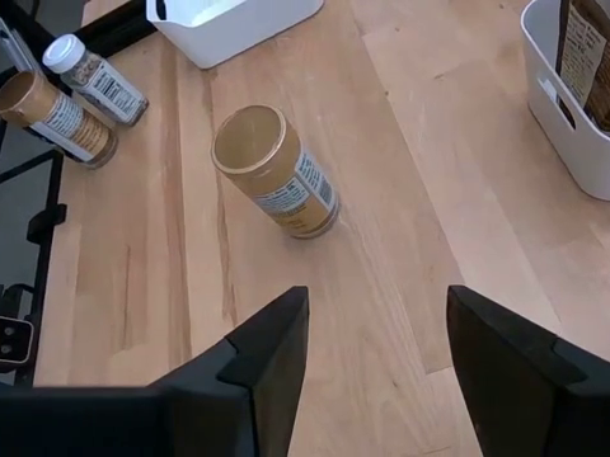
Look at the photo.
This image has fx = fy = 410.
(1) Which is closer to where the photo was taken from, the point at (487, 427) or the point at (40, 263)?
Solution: point at (487, 427)
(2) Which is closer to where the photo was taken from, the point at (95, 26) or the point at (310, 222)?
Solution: point at (310, 222)
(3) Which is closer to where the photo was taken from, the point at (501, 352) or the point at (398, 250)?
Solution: point at (501, 352)
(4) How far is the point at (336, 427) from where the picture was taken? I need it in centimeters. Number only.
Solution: 28.5
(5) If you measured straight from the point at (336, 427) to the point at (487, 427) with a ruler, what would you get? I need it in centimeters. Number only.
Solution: 23.0
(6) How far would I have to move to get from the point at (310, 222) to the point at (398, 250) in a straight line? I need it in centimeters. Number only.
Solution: 7.4
